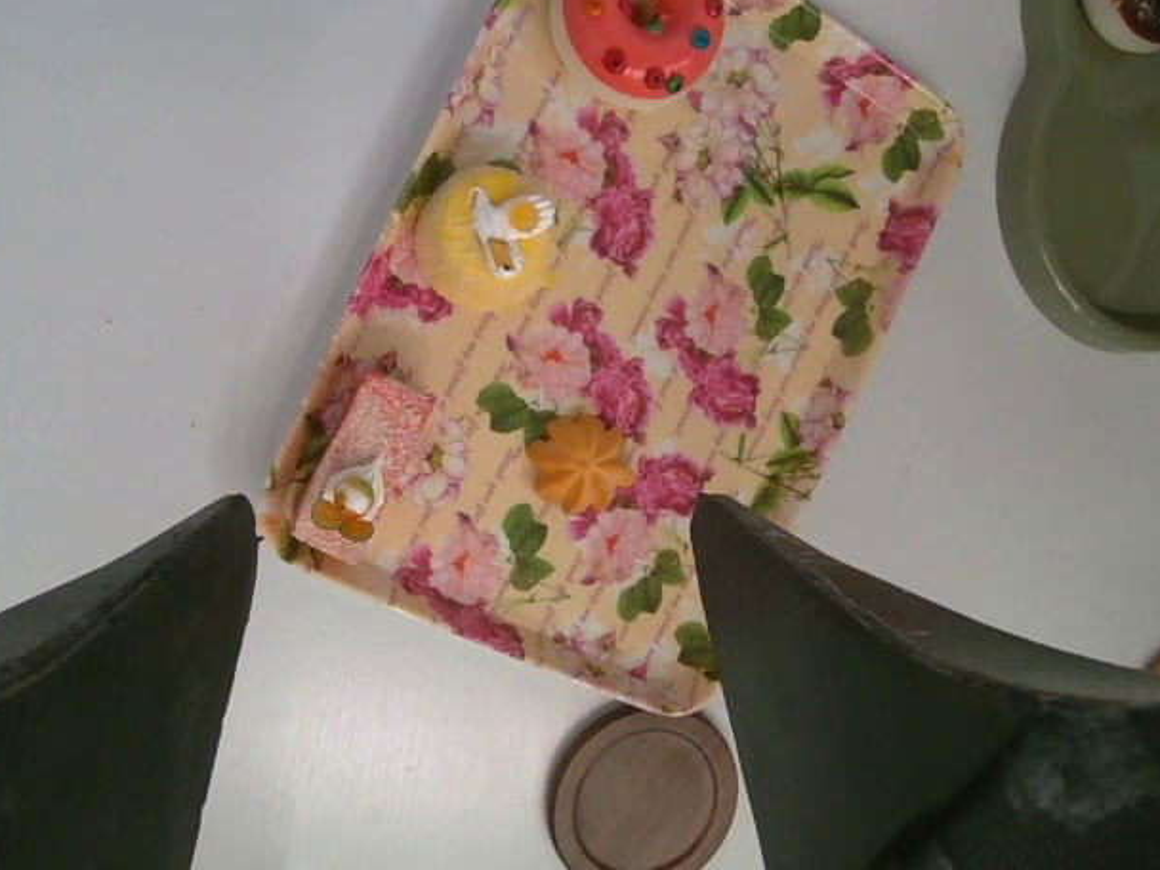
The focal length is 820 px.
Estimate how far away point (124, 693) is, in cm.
9.3
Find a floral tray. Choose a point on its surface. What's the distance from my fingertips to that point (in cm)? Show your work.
Where the fingertips would meet: pixel (475, 513), depth ~ 14.9 cm
Floral tray: pixel (750, 197), depth ~ 35.1 cm
Forward = object depth - fingertip depth = 35.1 - 14.9 = 20.2 cm
Right of the fingertips ~ 11.6 cm
Down from the fingertips ~ -11.1 cm
Total distance = sqrt(forward**2 + right**2 + down**2) = sqrt(20.2**2 + 11.6**2 + (-11.1)**2) = 25.8 cm
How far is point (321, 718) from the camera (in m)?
0.331
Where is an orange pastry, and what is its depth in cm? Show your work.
Position in the image: (582, 470)
Opposite edges: (568, 417), (592, 508)
Span in the image = sqrt((592 - 568)**2 + (508 - 417)**2) = 94 px
Real span ~ 3.9 cm
Depth = focal length * real span / span in the image = 820 * 3.9 / 94 = 34.0 cm
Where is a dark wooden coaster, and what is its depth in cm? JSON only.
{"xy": [643, 794], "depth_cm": 36.3}
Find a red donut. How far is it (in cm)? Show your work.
Position in the image: (638, 10)
Opposite edges: (552, 31), (722, 31)
Span in the image = 722 - 552 = 170 px
Real span ~ 6.4 cm
Depth = focal length * real span / span in the image = 820 * 6.4 / 170 = 30.9 cm
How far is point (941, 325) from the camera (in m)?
0.382
